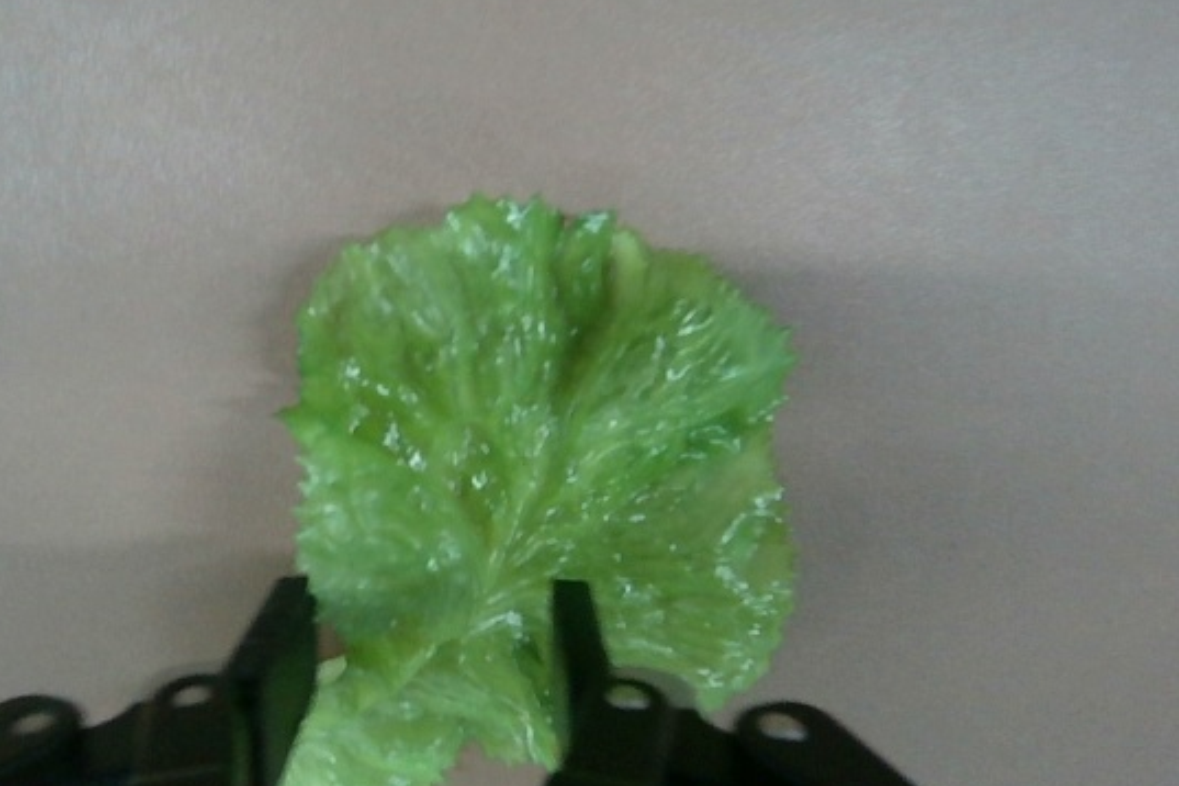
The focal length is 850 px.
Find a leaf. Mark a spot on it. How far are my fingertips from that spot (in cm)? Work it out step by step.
Where the fingertips would meet: at (430, 656), depth ≈ 16.4 cm
Leaf: at (532, 501), depth ≈ 18.3 cm
Ahead = object depth - fingertip depth = 18.3 - 16.4 = 1.9 cm
Right of the fingertips ≈ 2.1 cm
Down from the fingertips ≈ -2.6 cm
Total distance = sqrt(ahead^2 + right^2 + down^2) = sqrt(1.9^2 + 2.1^2 + (-2.6)^2) = 3.8 cm
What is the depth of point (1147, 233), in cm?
20.3
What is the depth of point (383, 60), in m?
0.177
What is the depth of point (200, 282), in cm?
17.9
